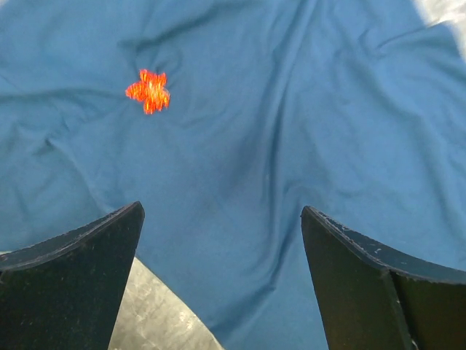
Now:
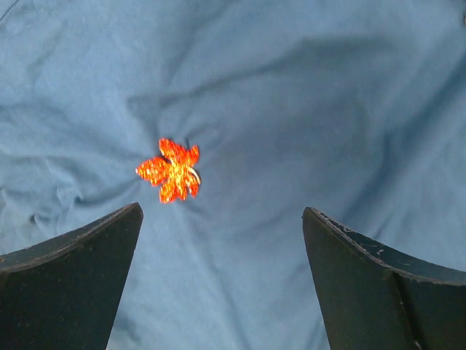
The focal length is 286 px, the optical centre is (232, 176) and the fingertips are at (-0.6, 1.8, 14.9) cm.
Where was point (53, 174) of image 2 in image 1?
[58, 107]
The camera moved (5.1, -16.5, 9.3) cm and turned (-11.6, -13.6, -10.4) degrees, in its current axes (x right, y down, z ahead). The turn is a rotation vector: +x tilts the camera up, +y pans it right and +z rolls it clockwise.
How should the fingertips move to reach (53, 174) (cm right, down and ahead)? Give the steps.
Same point in image 1: (58, 107)
Lens distortion: small
With the camera's turn undone = (58, 107) rotated by (11.6, 13.6, 10.4) degrees = (150, 28)
Parallax in y = 28 − 174 = -146 px
Pixels from centre = 28 − 176 = -148 px
Depth = (focal length × move down − pixels from centre × move ahead) / parallax = (286 × (-16.5) − (-148) × 9.3) / (-146) = (-4719 − (-1376.4)) / (-146) = -3342.6 / (-146) = 22.9 cm
Right of the camera ≈ -14.5 cm
Down from the camera ≈ -0.2 cm
From the fingertips = (right, down, depth) − fingertips = (-14.5, -0.2, 22.9) − (-0.6, 1.8, 14.9) = (-13.9, -2.0, 8.0) cm
Between the fingers? no
